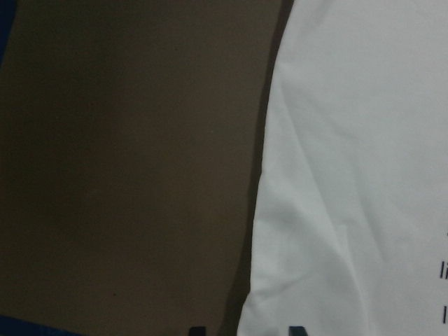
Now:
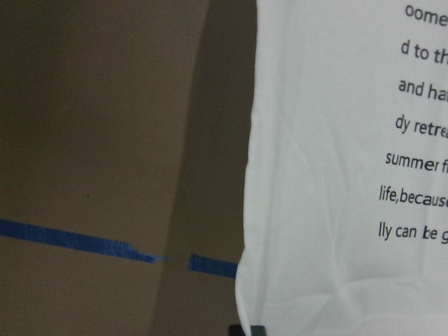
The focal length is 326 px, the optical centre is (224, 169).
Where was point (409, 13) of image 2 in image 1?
out of view
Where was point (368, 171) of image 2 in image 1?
out of view
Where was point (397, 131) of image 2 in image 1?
out of view
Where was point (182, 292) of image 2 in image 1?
out of view
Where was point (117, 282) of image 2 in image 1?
out of view
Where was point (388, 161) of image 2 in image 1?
out of view
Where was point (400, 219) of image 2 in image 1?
out of view
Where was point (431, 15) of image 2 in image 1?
out of view
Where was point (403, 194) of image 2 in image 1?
out of view
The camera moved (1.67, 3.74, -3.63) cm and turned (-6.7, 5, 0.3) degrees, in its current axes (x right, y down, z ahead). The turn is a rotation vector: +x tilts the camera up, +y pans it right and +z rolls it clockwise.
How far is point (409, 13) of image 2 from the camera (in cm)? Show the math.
Same point in image 1: out of view, so can't triangulate
Depth by eye ~ 21.7 cm
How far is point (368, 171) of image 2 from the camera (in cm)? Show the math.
Same point in image 1: out of view, so can't triangulate
Depth by eye ~ 22.2 cm
